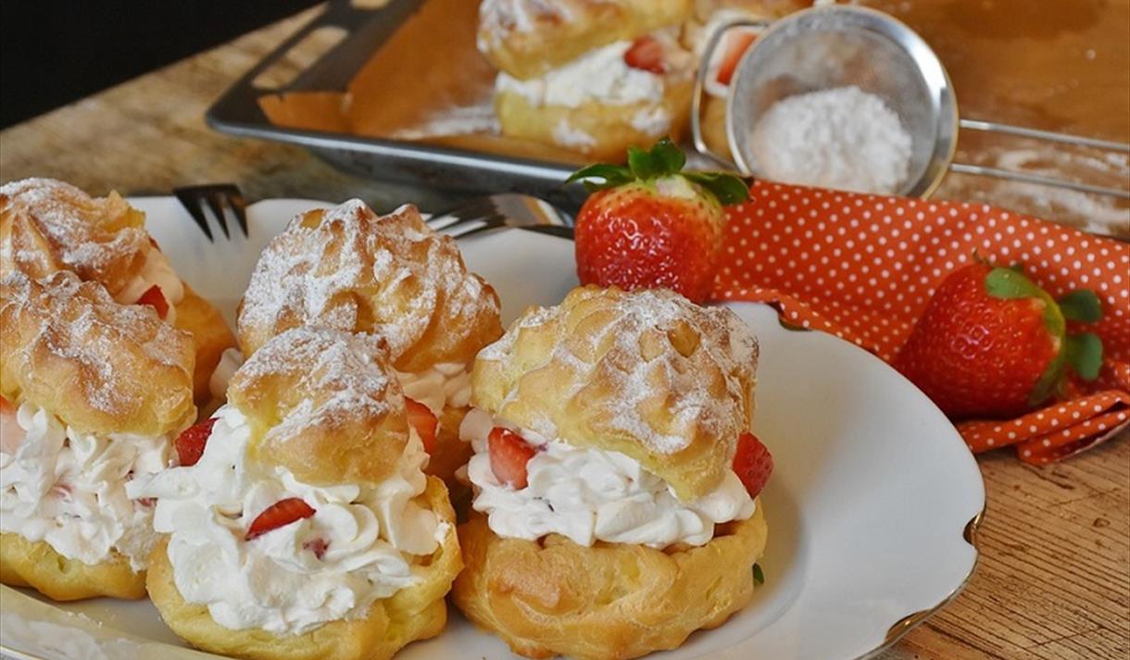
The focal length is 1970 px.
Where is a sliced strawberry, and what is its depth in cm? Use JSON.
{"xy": [279, 516], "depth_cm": 41.3}
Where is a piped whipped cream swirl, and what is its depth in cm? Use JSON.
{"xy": [294, 551], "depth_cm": 41.2}
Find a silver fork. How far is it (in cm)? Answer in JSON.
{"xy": [503, 216], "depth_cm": 60.0}
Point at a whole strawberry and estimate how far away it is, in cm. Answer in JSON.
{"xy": [998, 342], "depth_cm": 54.1}
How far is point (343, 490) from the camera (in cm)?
41.6
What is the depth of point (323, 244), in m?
0.474
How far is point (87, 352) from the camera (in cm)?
43.8
